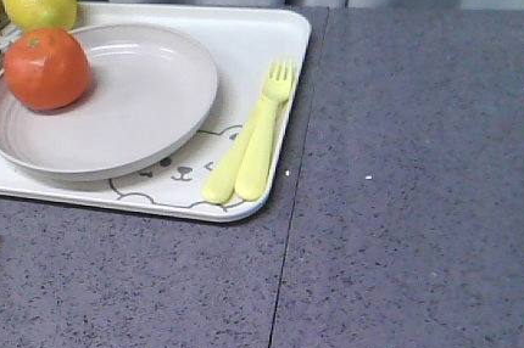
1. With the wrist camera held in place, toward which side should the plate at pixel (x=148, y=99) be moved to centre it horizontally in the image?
right
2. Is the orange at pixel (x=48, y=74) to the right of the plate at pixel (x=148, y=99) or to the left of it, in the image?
left
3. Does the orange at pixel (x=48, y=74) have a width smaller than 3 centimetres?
no
